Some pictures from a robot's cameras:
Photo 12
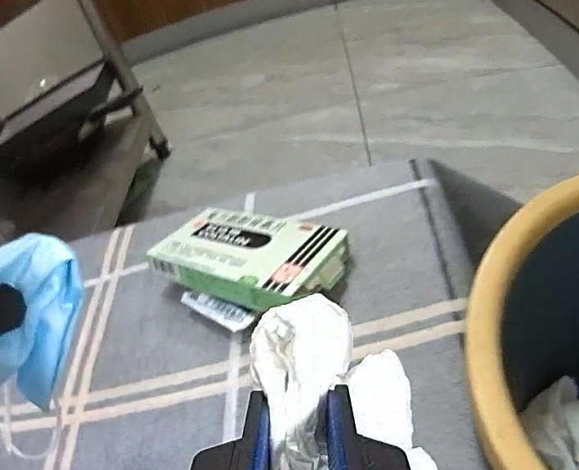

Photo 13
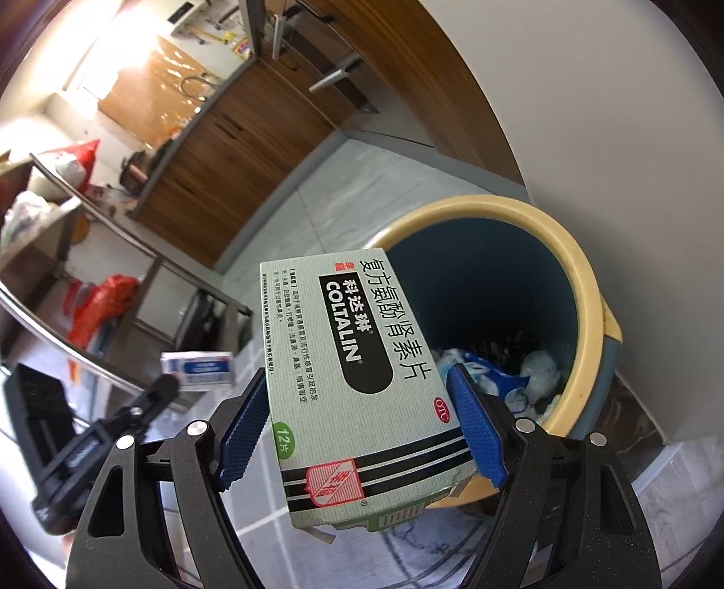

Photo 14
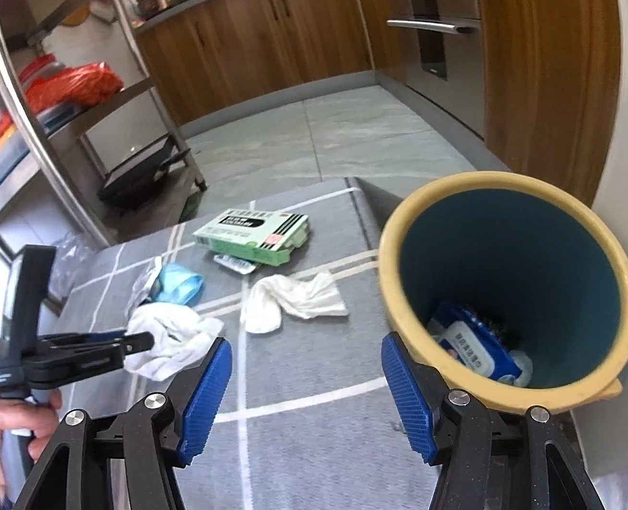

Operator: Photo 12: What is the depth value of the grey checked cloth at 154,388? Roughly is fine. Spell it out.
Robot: three hundred one millimetres
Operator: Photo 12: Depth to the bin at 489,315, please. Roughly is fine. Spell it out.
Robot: two hundred twenty-four millimetres
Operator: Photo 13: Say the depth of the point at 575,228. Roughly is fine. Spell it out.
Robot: one hundred eighty millimetres
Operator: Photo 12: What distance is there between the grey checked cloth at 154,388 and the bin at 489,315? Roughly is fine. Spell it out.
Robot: two hundred five millimetres
